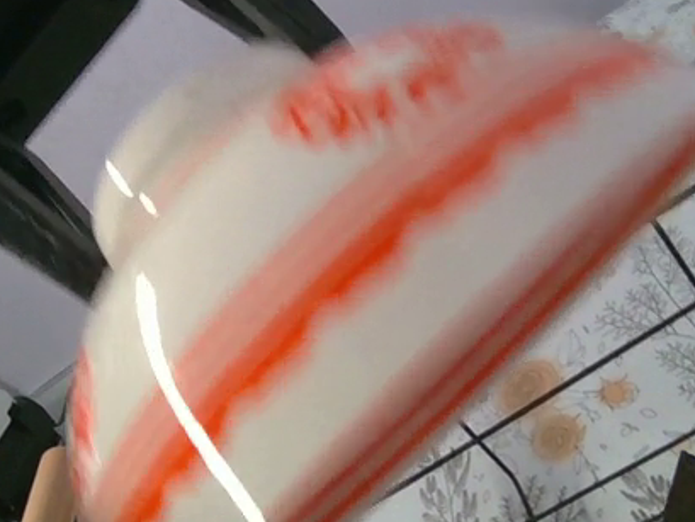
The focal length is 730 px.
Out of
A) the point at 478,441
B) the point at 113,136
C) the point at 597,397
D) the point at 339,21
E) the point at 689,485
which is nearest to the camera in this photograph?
the point at 689,485

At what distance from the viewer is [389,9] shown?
708 millimetres

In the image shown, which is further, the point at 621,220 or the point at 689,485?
the point at 689,485

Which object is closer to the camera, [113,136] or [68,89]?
[68,89]

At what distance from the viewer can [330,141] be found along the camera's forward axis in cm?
6.8

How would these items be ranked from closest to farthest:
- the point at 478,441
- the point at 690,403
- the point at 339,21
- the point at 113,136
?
the point at 690,403, the point at 478,441, the point at 339,21, the point at 113,136

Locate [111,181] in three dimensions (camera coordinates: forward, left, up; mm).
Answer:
(109, 36, 12)

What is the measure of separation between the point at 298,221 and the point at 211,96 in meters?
0.046

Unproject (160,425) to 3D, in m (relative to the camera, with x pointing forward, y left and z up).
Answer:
(0.065, 0.017, -0.015)

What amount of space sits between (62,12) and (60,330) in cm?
80.9

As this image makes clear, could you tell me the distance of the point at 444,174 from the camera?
0.062 meters

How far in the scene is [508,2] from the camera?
710 millimetres

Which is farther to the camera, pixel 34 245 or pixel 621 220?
pixel 34 245

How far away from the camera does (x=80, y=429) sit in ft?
0.257

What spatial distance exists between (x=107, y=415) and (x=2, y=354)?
947 millimetres

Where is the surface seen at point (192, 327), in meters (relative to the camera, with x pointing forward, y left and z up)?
(0.065, 0.014, -0.006)

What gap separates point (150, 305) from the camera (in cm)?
7.0

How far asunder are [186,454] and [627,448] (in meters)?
0.346

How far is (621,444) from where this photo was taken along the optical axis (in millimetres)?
368

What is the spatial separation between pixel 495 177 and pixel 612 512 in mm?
329

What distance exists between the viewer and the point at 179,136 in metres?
0.100

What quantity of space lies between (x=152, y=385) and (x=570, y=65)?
0.050 metres

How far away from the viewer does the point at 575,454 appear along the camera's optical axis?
380 millimetres
